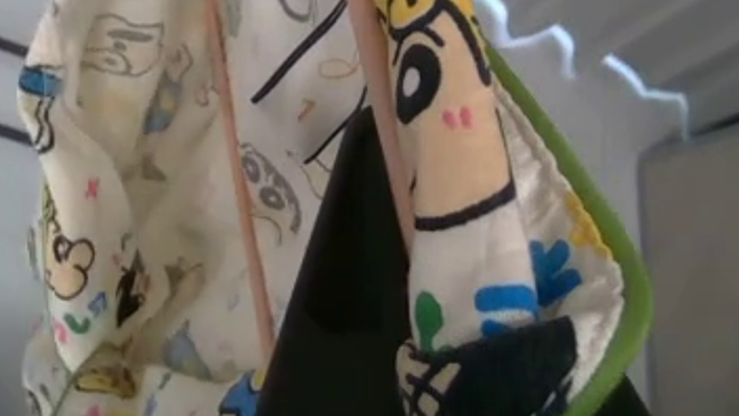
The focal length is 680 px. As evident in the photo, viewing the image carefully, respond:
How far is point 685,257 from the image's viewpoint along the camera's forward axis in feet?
5.050

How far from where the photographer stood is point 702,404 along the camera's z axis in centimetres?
140.5

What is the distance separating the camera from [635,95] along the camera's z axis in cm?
170.0

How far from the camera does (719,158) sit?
1540 millimetres

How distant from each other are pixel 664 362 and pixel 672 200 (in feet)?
1.209

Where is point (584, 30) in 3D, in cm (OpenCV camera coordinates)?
(48.6, -40.5, 153.6)

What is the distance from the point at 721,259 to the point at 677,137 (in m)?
0.387

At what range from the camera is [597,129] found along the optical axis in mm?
1641

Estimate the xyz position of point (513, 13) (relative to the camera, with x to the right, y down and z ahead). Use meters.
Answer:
(0.326, -0.448, 1.545)

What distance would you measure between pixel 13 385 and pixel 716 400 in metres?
1.255

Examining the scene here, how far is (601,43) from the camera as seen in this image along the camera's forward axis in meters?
1.573

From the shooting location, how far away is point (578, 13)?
4.903 ft

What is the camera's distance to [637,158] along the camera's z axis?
1.691 m

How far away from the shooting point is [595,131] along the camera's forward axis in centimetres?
164.1

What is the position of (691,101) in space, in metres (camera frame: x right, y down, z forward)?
(0.798, -0.266, 1.701)
